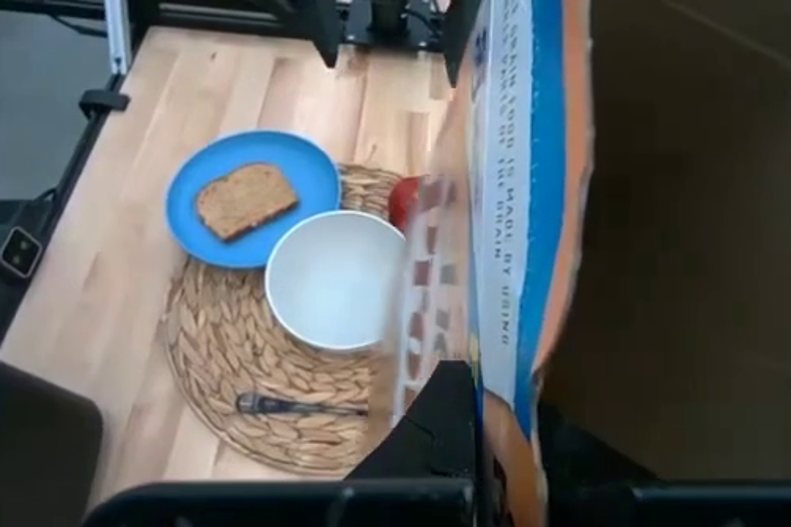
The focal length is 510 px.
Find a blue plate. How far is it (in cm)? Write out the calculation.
Pixel: (279, 148)
Edges: (183, 246), (313, 144)
Span in pixels = √((313 − 183)² + (246 − 144)²) = 165 px
Actual span ≈ 20.1 cm
Depth = focal length × actual span / span in pixels = 510 × 20.1 / 165 = 62.1 cm
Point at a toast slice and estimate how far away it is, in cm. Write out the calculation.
Pixel: (247, 197)
Edges: (204, 221), (285, 176)
Span in pixels = √((285 − 204)² + (221 − 176)²) = 93 px
Actual span ≈ 11.0 cm
Depth = focal length × actual span / span in pixels = 510 × 11.0 / 93 = 60.3 cm
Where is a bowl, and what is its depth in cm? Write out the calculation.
Pixel: (331, 272)
Edges: (313, 345), (346, 210)
Span in pixels = √((346 − 313)² + (345 − 210)²) = 139 px
Actual span ≈ 14.6 cm
Depth = focal length × actual span / span in pixels = 510 × 14.6 / 139 = 53.6 cm
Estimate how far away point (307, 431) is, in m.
0.504
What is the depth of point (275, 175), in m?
0.633
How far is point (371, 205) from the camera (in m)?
0.644
